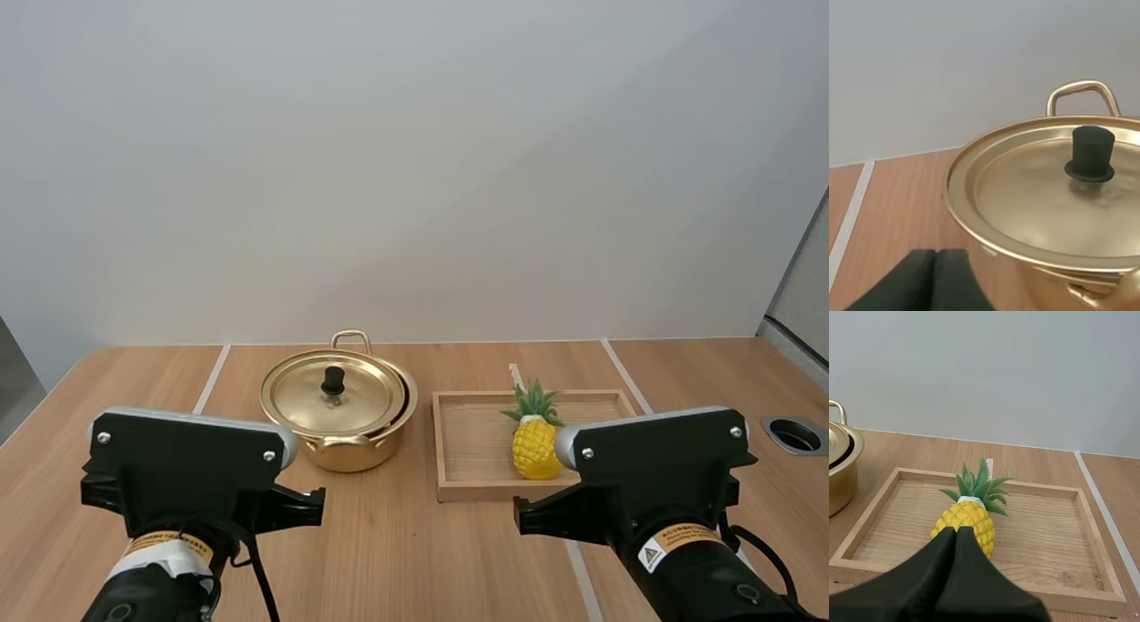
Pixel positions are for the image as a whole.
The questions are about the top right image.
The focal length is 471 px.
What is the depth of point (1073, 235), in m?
0.234
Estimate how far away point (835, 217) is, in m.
0.417
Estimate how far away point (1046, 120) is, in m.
0.341
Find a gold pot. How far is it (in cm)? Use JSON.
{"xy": [1126, 227], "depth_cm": 23.2}
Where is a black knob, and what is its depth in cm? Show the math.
Location: (1092, 154)
Edges: (1088, 182), (1092, 126)
Span in the image = sqrt((1092 - 1088)**2 + (182 - 126)**2) = 56 px
Physical span ~ 3.3 cm
Distance from the camera = focal length * physical span / span in the image = 471 * 3.3 / 56 = 27.8 cm
